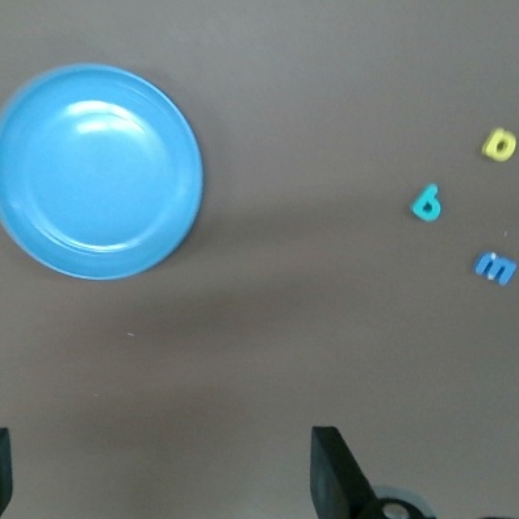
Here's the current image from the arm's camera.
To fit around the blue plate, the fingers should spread 0.20 meters.
